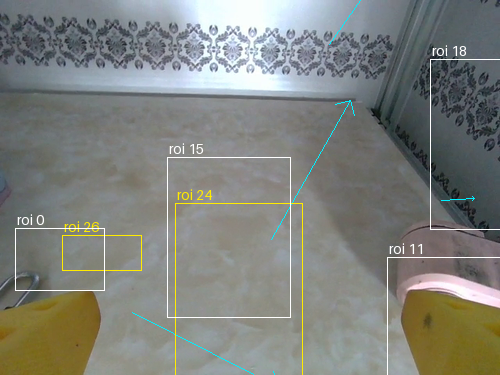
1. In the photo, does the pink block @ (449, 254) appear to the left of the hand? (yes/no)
no
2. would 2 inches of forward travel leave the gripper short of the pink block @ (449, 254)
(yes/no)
yes
